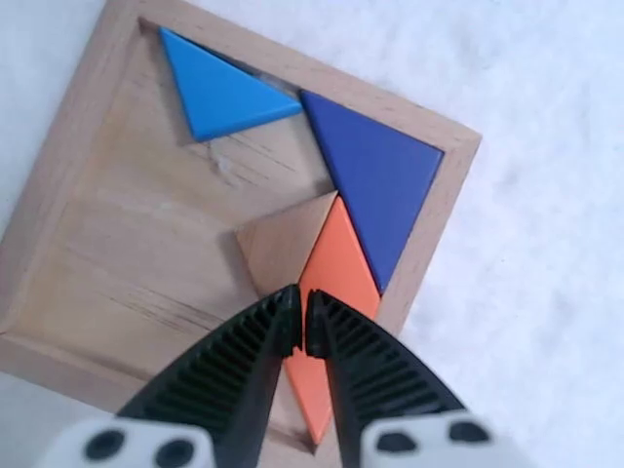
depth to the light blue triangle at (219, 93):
13.3 cm
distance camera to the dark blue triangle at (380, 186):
13.7 cm
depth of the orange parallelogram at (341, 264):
13.6 cm
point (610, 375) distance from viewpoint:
15.2 cm
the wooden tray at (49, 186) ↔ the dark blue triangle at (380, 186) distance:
10.1 cm
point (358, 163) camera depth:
13.6 cm
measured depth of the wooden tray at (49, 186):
13.6 cm
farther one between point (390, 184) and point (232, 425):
point (390, 184)
